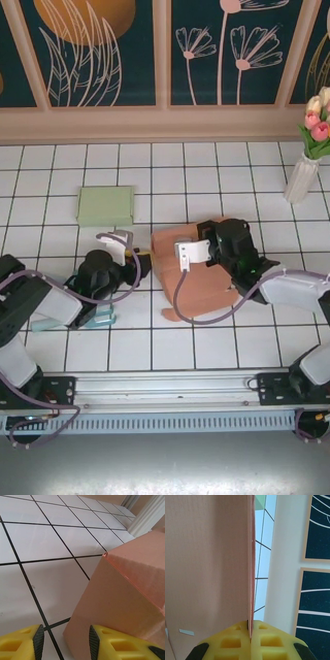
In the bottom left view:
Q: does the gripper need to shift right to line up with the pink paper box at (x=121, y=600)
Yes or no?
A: Yes.
